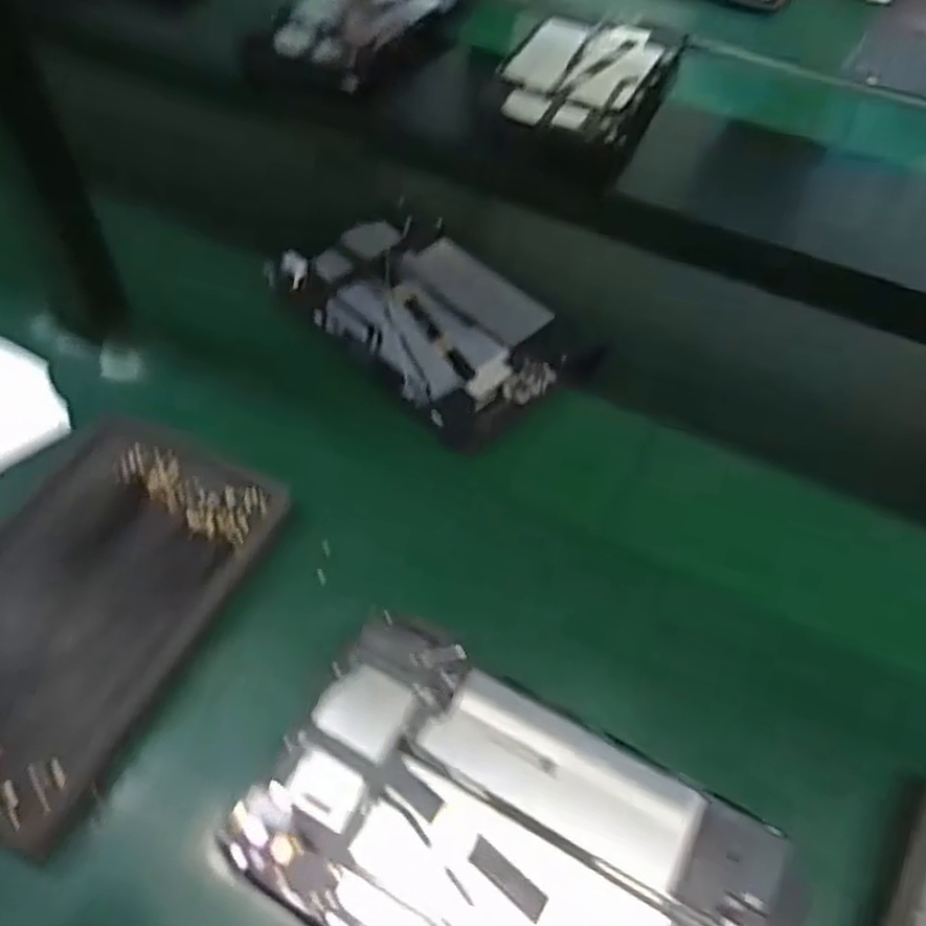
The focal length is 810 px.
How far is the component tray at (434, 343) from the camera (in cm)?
62.9
